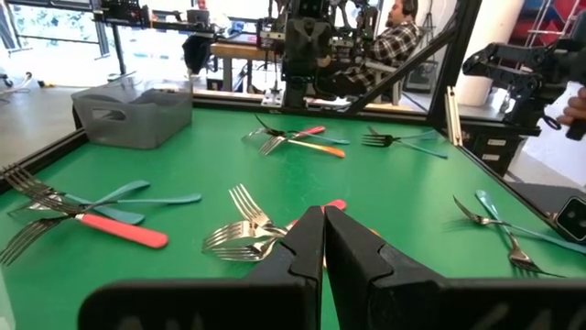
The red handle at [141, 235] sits 26.9 cm from the gripper's fingertips.
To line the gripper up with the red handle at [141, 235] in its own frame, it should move 17.3 cm to the left and 11.6 cm down.
